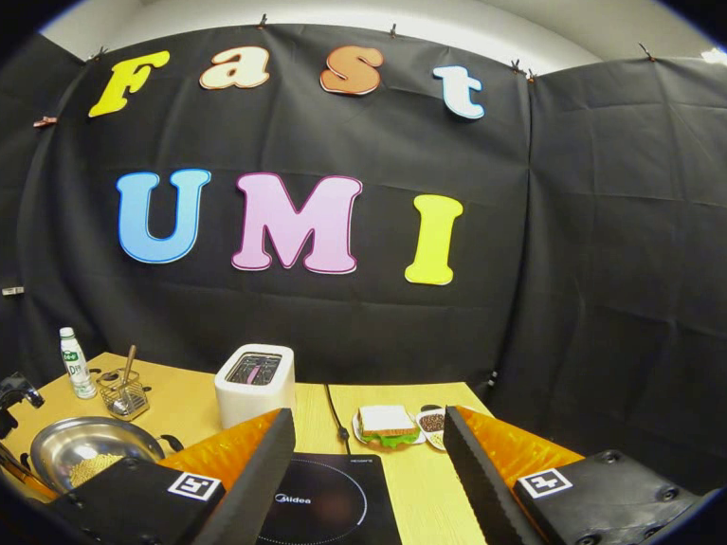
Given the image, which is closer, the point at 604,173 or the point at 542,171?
the point at 604,173

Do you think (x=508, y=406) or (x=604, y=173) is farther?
(x=508, y=406)

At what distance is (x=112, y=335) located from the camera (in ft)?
2.389

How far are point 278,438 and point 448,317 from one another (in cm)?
93.1

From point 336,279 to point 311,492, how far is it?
0.676 metres

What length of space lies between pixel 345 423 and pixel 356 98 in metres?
1.088

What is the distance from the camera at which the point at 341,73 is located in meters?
0.871

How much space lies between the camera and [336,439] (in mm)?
533

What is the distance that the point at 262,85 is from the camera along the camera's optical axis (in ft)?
2.702

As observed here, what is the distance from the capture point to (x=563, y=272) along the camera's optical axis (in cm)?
88.4

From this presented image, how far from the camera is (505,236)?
39.45 inches

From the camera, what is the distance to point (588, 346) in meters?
0.758

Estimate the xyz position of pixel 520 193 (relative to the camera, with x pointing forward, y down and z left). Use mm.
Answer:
(1008, -339, -592)

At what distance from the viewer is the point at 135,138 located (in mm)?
701

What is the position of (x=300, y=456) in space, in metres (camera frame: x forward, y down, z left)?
(0.415, 0.347, 0.106)

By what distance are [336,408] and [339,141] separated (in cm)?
86.5

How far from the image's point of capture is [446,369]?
99.6 centimetres

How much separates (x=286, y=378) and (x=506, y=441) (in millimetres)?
509

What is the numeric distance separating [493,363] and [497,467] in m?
1.102

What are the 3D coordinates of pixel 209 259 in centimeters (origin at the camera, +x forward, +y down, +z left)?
(84.2, -4.7, 46.6)
